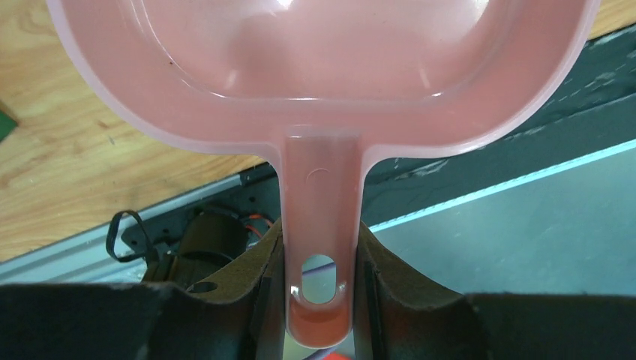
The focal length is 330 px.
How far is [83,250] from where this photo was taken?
0.353m

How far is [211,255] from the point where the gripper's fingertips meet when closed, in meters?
0.166

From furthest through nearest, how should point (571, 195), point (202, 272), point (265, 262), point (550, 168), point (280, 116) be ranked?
point (571, 195) → point (550, 168) → point (202, 272) → point (280, 116) → point (265, 262)

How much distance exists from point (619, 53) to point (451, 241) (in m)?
0.232

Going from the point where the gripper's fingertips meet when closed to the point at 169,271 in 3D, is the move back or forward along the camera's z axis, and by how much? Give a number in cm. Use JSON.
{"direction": "forward", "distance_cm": 7.8}

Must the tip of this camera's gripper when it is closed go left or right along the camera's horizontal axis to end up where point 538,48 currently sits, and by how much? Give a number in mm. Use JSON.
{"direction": "right", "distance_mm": 64}

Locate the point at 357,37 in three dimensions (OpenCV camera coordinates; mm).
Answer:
(11, -50, 110)

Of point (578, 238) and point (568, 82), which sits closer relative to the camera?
point (568, 82)

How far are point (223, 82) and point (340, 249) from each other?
0.242ft

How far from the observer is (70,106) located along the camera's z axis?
260mm

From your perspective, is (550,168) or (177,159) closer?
(177,159)

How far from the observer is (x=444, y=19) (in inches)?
4.15

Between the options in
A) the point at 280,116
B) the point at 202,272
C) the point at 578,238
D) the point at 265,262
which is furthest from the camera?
the point at 578,238

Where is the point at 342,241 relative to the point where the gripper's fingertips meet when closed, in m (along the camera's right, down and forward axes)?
(0.008, 0.002, -0.039)

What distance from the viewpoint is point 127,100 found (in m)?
0.093

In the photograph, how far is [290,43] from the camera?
4.42 inches

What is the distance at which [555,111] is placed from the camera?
29.3cm

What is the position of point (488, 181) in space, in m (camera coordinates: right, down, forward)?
(0.170, -0.001, 0.334)

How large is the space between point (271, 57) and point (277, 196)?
223 millimetres

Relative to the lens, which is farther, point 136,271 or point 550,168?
point 136,271

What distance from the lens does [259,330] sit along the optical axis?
0.061m

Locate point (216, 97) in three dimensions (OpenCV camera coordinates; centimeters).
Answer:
(-4.0, -3.2, 12.0)

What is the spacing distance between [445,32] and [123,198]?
326mm

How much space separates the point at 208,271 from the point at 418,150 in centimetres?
19.1

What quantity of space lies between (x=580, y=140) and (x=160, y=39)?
367 millimetres

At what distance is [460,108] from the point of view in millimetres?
112

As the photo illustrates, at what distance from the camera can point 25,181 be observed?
298 millimetres
